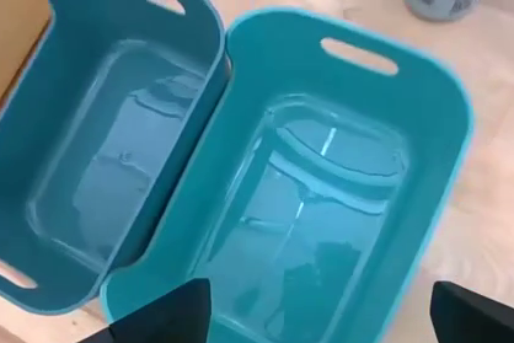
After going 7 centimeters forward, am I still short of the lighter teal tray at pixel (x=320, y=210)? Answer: Yep.
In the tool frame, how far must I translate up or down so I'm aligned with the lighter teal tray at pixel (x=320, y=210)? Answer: 3.4 centimeters down.
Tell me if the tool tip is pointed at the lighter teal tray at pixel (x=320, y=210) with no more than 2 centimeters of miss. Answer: Nope.
